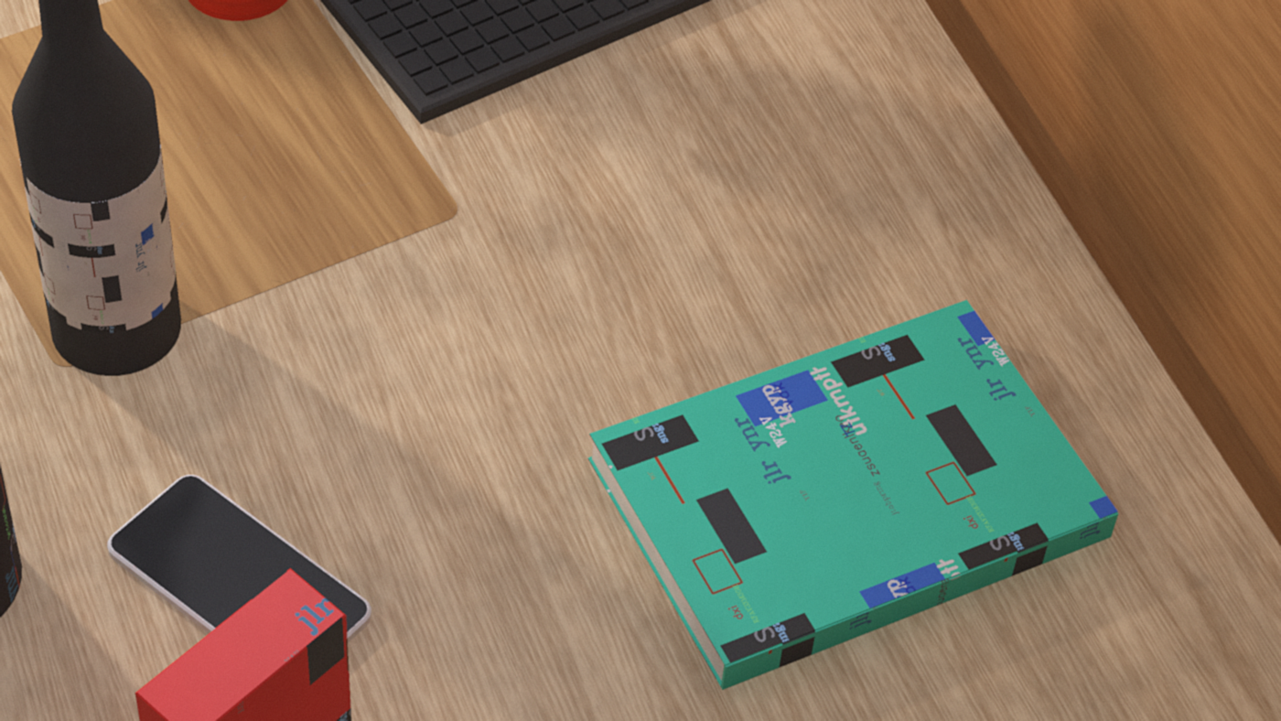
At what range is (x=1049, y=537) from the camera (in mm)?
1537

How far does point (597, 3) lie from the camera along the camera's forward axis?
1.794 m

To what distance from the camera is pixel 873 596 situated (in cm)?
150.6

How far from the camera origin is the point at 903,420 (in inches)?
62.34

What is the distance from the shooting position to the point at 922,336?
162.4 centimetres

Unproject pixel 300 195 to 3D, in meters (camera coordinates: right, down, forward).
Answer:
(-0.209, -0.101, 1.698)

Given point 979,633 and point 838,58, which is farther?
point 838,58

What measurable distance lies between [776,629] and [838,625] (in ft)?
0.115

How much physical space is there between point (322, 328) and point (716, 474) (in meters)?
0.258

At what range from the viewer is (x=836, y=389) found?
62.80 inches

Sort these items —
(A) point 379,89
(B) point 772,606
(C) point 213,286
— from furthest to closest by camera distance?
(A) point 379,89 > (C) point 213,286 > (B) point 772,606

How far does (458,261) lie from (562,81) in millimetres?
166

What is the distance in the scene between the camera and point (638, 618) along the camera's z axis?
4.979 ft

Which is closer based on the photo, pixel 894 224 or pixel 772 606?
pixel 772 606

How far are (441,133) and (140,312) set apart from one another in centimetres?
25.9

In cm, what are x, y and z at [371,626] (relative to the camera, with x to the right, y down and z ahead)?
(-14.7, 14.5, 150.5)

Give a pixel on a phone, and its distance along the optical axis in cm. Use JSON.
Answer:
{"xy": [217, 556], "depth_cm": 151.8}

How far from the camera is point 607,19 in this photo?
1789 millimetres
